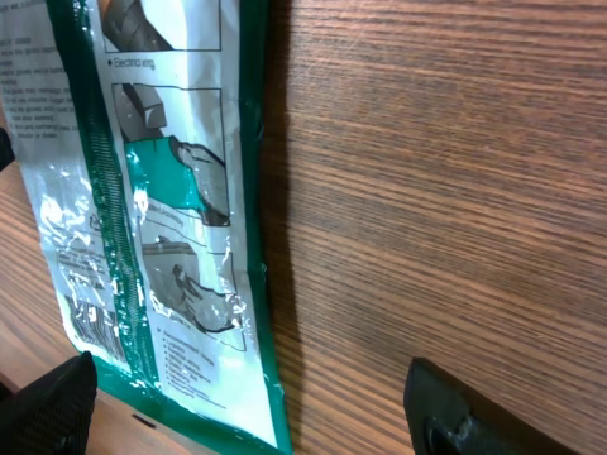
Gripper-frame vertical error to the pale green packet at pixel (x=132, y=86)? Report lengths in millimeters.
Up 59 millimeters
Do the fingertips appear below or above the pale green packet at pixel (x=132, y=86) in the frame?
Below
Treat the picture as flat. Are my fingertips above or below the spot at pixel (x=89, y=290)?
Below
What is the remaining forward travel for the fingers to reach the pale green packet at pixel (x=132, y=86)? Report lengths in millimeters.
Approximately 54 millimeters
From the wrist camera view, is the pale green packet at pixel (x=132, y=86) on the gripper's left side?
Yep
